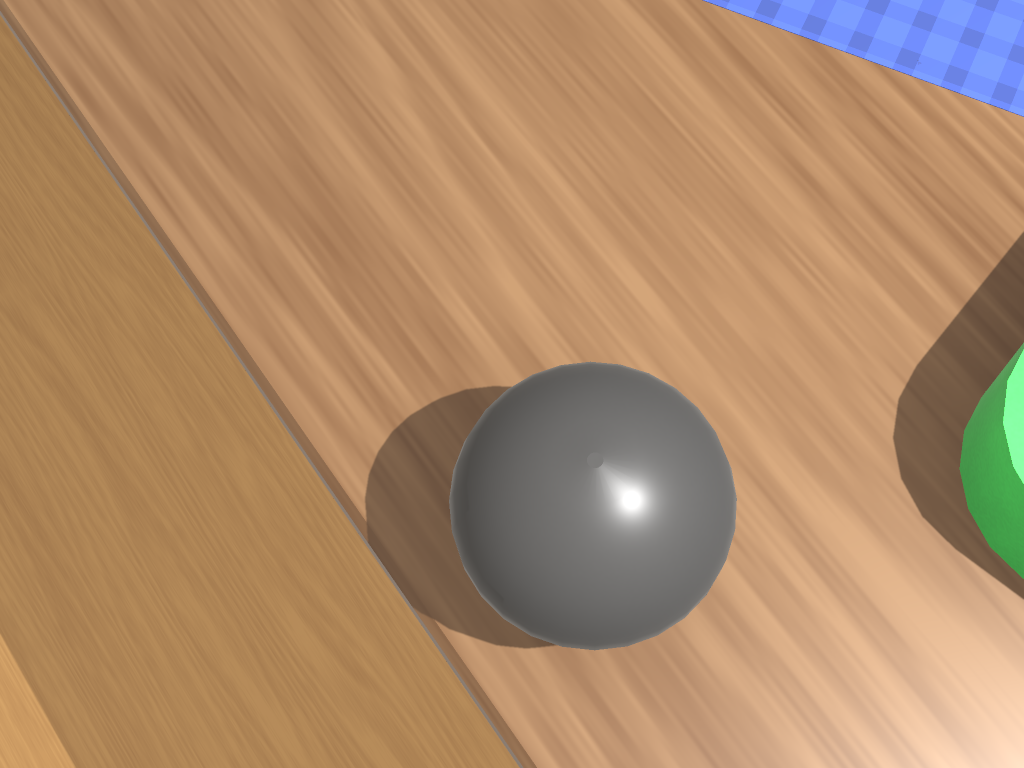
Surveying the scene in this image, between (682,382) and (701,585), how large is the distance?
0.193 ft

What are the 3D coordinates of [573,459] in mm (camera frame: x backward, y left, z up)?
(-203, -10, -12)

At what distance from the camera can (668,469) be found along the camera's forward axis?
20.5cm

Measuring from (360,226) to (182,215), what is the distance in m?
0.039

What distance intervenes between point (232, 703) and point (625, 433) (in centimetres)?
75.5

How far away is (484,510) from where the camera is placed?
20.9 cm

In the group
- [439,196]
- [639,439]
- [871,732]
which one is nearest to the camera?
[639,439]

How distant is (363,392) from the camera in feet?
0.861

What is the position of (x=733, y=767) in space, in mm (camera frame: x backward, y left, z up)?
(-233, -40, -70)

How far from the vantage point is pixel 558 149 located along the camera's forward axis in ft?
0.925

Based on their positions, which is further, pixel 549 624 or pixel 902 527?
pixel 902 527

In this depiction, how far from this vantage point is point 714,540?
0.210m

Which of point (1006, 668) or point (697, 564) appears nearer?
point (697, 564)

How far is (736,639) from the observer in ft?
0.792

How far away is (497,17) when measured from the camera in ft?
0.969

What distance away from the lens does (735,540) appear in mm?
248

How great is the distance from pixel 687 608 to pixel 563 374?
0.146 ft
